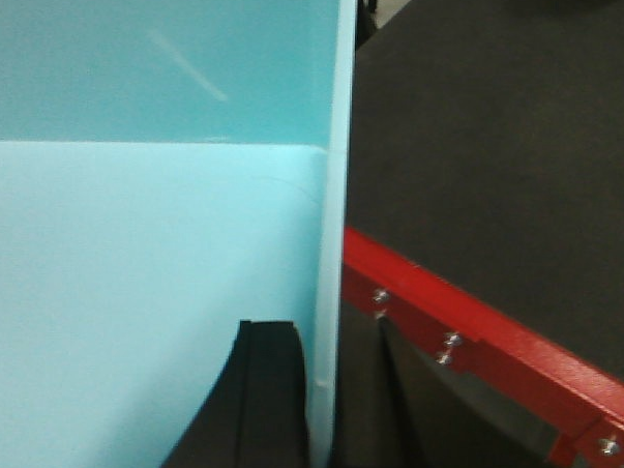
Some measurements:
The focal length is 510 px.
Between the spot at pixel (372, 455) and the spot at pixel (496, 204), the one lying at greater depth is the spot at pixel (496, 204).
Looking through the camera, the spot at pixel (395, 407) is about 8.3 cm away.
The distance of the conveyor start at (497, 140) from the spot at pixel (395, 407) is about 55.9 cm.
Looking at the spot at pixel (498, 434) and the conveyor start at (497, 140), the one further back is the conveyor start at (497, 140).
